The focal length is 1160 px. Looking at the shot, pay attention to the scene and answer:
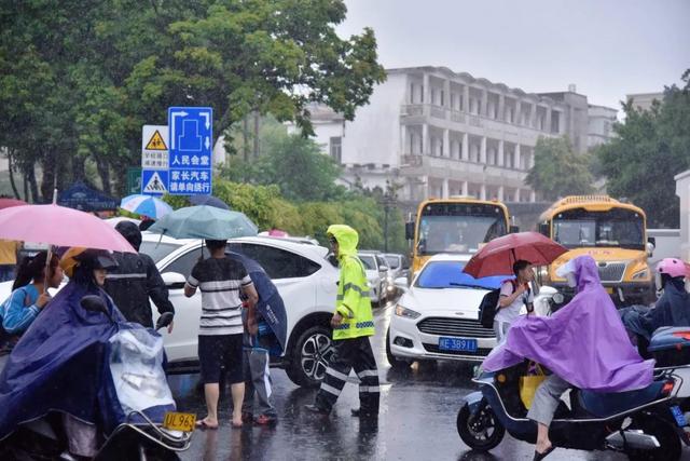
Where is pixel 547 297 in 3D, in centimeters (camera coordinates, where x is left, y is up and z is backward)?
(-272, -90, -1556)

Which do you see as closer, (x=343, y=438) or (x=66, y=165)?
(x=343, y=438)

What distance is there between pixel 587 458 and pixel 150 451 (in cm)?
471

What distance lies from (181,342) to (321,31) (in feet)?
85.3

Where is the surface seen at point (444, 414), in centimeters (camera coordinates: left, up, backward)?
(-106, -194, -1225)

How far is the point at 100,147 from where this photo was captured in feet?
115

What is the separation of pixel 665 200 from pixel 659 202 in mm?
356

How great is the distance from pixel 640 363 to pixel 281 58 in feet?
90.5

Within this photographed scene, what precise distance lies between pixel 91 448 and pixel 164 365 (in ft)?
2.77

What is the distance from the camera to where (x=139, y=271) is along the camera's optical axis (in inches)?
397

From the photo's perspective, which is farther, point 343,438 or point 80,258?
point 343,438

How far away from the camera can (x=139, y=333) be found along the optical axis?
6945 mm

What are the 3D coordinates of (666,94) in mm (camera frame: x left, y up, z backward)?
(-17314, 7308, -62281)

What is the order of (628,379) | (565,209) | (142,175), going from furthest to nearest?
(565,209) → (142,175) → (628,379)

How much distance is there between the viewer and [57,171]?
39.5 metres

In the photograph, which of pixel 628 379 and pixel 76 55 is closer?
pixel 628 379

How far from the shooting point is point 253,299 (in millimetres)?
10805

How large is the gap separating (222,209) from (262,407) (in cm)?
208

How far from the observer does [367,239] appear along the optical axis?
54500mm

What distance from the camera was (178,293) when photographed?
12711 millimetres

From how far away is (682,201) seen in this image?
37.7 meters

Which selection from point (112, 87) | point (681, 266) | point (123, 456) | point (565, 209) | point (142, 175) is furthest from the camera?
point (112, 87)

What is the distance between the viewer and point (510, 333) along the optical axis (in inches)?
356
